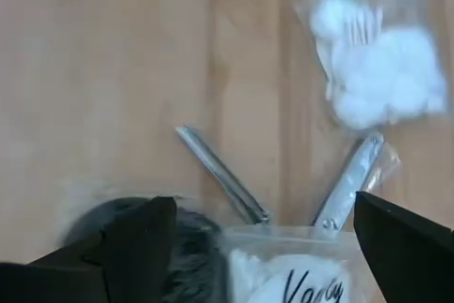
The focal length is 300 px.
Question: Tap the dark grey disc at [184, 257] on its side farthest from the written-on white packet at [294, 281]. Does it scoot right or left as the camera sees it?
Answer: right

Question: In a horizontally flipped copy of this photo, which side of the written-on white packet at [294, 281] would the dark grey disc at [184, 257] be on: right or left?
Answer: right

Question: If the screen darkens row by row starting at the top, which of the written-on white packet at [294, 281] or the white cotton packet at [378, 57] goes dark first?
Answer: the white cotton packet

